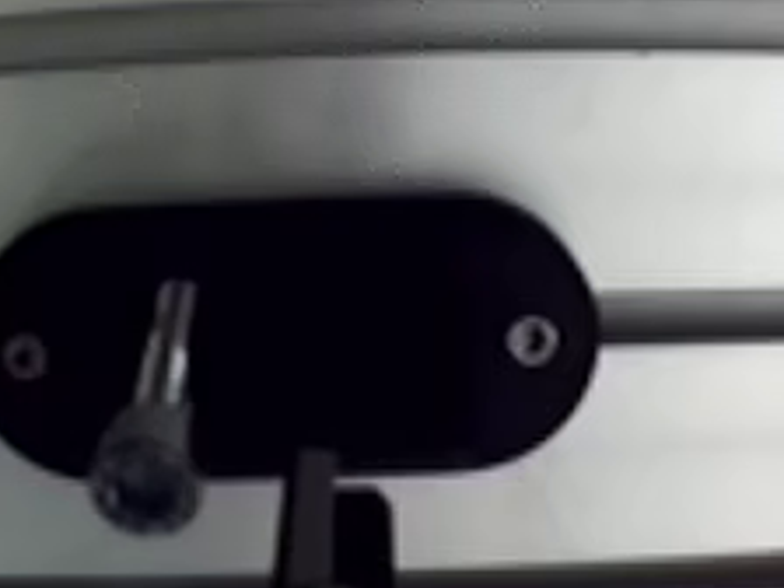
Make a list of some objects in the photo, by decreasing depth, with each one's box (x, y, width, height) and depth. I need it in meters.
metal bolt: [508, 315, 56, 53]; 0.215 m
metal bolt: [88, 280, 112, 256]; 0.172 m

